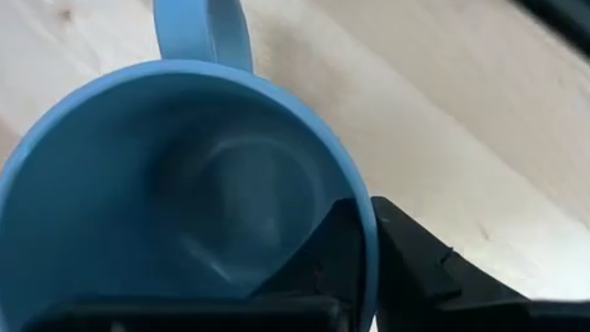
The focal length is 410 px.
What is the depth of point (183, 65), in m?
0.085
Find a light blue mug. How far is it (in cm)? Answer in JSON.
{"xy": [176, 177], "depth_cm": 13.7}
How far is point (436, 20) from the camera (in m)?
0.167
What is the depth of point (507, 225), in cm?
16.8
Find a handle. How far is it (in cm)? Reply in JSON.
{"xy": [201, 31], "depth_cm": 10.1}
